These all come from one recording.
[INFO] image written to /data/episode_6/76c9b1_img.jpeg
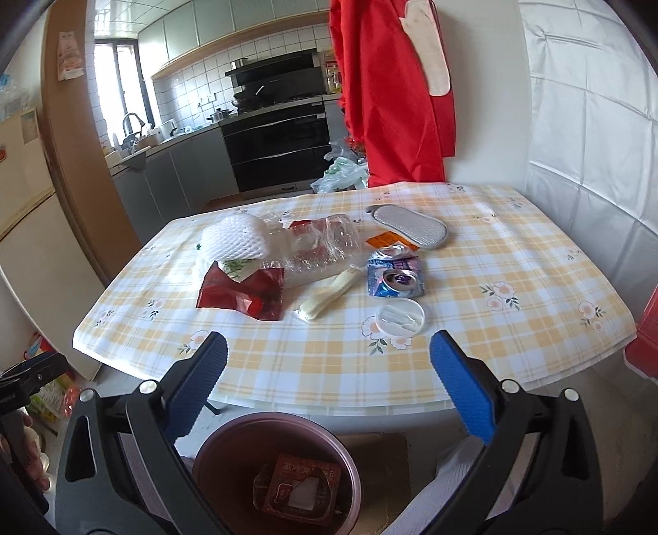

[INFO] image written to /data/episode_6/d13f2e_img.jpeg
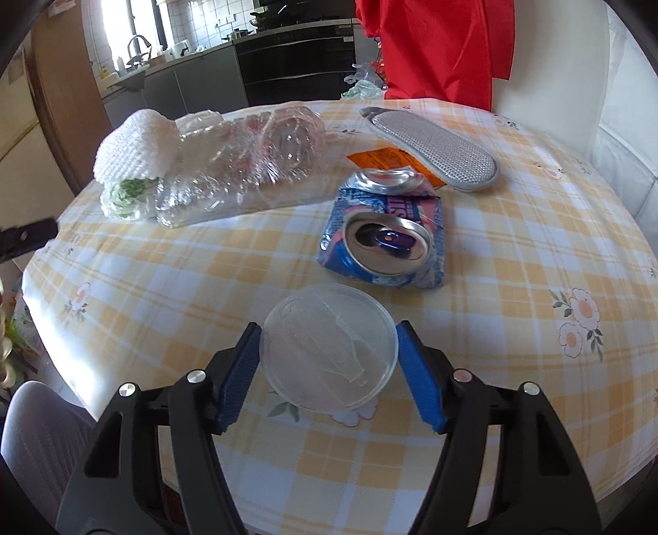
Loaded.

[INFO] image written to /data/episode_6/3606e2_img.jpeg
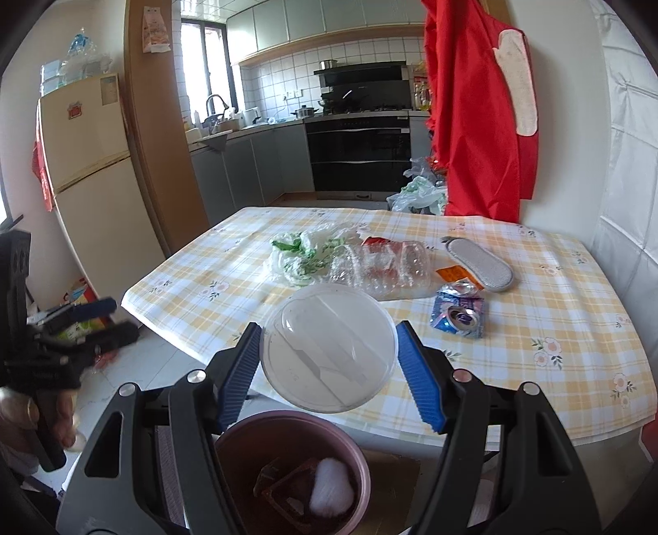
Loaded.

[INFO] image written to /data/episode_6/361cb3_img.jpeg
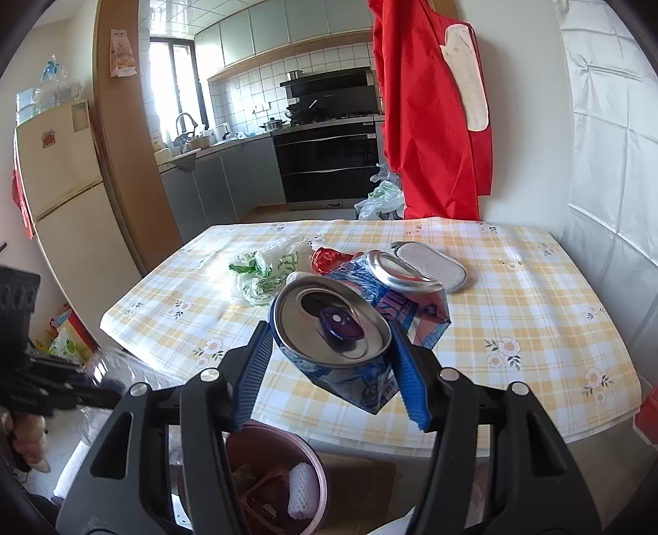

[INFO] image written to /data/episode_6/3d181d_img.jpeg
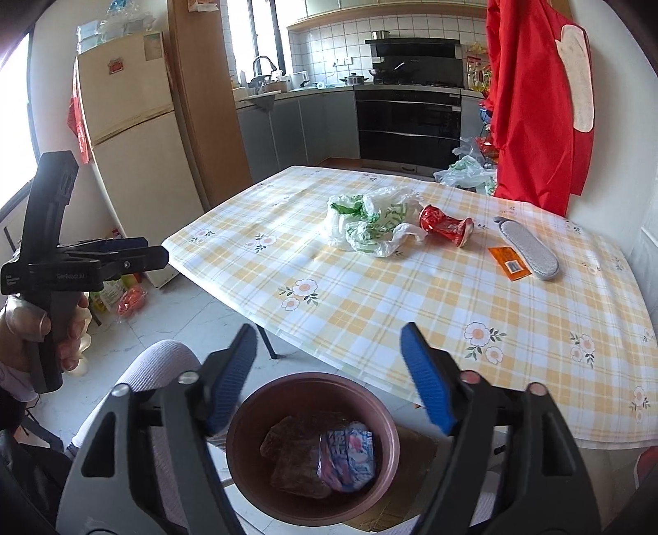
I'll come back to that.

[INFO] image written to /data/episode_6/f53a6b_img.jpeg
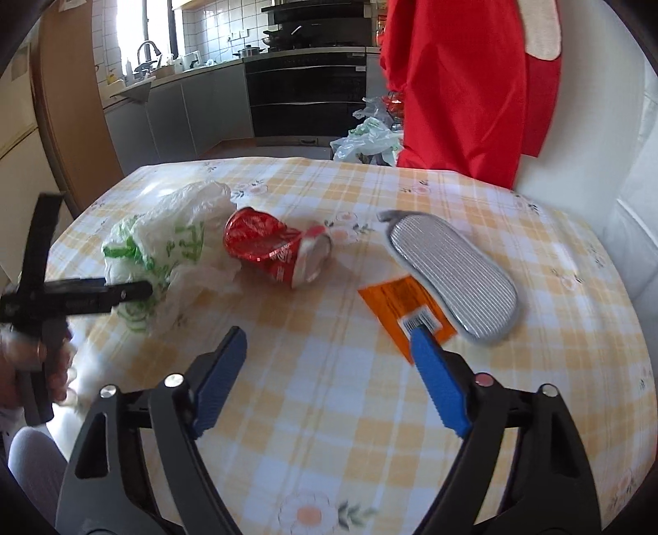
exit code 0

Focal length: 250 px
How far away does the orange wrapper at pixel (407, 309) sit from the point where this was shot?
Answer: Relative to the camera, the orange wrapper at pixel (407, 309) sits at a depth of 8.3 inches.
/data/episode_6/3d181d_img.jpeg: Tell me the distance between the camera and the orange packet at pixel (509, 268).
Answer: The distance from the camera to the orange packet at pixel (509, 268) is 14.3 inches.
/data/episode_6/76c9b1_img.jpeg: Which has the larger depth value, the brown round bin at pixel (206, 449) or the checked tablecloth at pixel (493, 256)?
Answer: Of the brown round bin at pixel (206, 449) and the checked tablecloth at pixel (493, 256), the one sitting further away is the checked tablecloth.
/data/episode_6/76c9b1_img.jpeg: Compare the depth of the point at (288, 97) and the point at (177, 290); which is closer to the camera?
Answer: Comparing the point at (288, 97) and the point at (177, 290), the smaller distance from the camera belongs to the point at (177, 290).
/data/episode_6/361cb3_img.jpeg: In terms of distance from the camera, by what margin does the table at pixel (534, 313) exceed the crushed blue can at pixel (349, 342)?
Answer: The depth of the table at pixel (534, 313) exceeds that of the crushed blue can at pixel (349, 342) by 8.9 inches.
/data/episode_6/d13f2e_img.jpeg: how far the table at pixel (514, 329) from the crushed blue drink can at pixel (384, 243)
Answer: The distance separating the table at pixel (514, 329) and the crushed blue drink can at pixel (384, 243) is roughly 4.0 inches.
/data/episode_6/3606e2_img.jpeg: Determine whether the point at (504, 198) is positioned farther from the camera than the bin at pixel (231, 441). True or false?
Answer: True.
